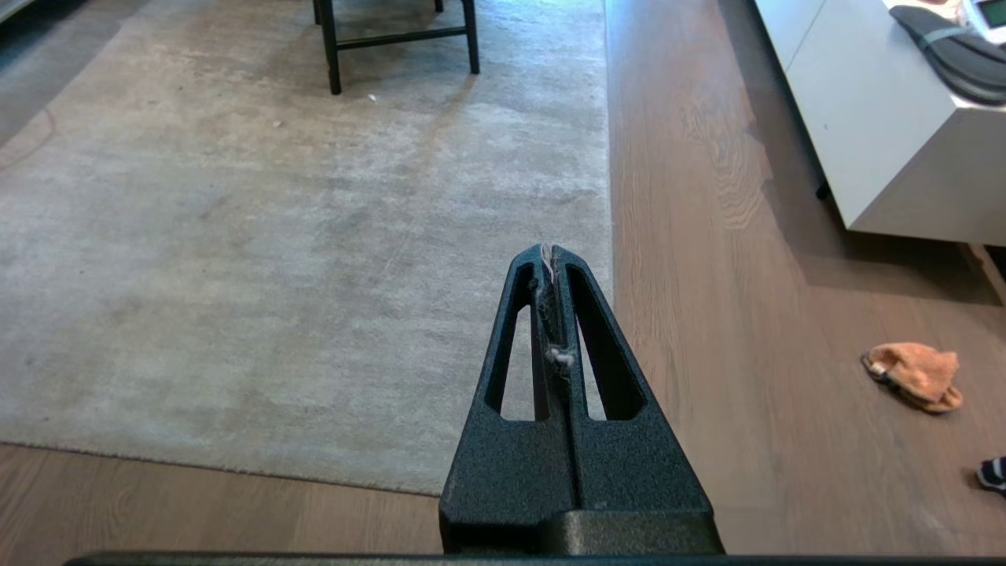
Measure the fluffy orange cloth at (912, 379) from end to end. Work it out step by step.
True size ≈ 11.0 cm
Edge pixels: (907, 400), (921, 344)
Size in pixels = sqrt((921 - 907)^2 + (400 - 344)^2) = 58 px
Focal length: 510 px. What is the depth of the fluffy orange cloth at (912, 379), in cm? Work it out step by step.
Depth = focal length * true size / size in pixels = 510 * 11.0 / 58 = 96.7 cm
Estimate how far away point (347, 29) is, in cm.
157.3
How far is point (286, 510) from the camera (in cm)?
80.4
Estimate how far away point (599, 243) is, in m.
1.15
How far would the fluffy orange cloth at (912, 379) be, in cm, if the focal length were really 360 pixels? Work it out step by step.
Depth = focal length * true size / size in pixels = 360 * 11.0 / 58 = 68.3 cm
